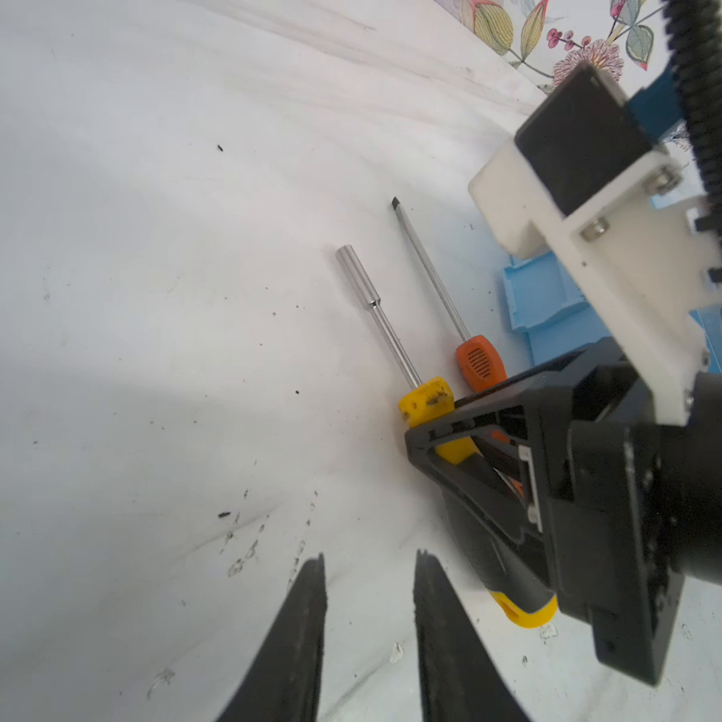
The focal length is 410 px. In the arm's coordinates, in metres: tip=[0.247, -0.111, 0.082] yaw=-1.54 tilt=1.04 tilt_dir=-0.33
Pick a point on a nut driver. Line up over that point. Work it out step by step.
Nut driver: at (426, 404)
Going straight down, the gripper lands at: (266, 580)
Error right in the picture ~ 0.064 m
Error up in the picture ~ 0.069 m
Picture right, in the arm's axes = (cos(yaw), sin(yaw)) = (cos(-1.54), sin(-1.54)) = (0.031, -1.000)
Picture up, in the arm's axes = (-sin(yaw), cos(yaw)) = (1.000, 0.031)
Move = error right * picture right + error up * picture up = 0.064 * (0.031, -1.000) + 0.069 * (1.000, 0.031) = (0.071, -0.062) m
Target = tip + move = (0.247, -0.111) + (0.071, -0.062) = (0.318, -0.173) m
Distance to move = sqrt(0.071**2 + (-0.062)**2) = 0.094 m
Lined up to begin with (within 0.02 m)? 0.094 >= 0.02, so no
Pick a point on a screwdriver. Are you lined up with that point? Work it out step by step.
Screwdriver: at (479, 363)
Going straight down, the gripper lands at: (266, 580)
Error right in the picture ~ 0.106 m
Error up in the picture ~ 0.100 m
Picture right, in the arm's axes = (cos(yaw), sin(yaw)) = (cos(-1.54), sin(-1.54)) = (0.031, -1.000)
Picture up, in the arm's axes = (-sin(yaw), cos(yaw)) = (1.000, 0.031)
Move = error right * picture right + error up * picture up = 0.106 * (0.031, -1.000) + 0.100 * (1.000, 0.031) = (0.103, -0.103) m
Target = tip + move = (0.247, -0.111) + (0.103, -0.103) = (0.350, -0.214) m
Distance to move = sqrt(0.103**2 + (-0.103)**2) = 0.146 m
Lined up (within 0.02 m)? 0.146 >= 0.02, so no
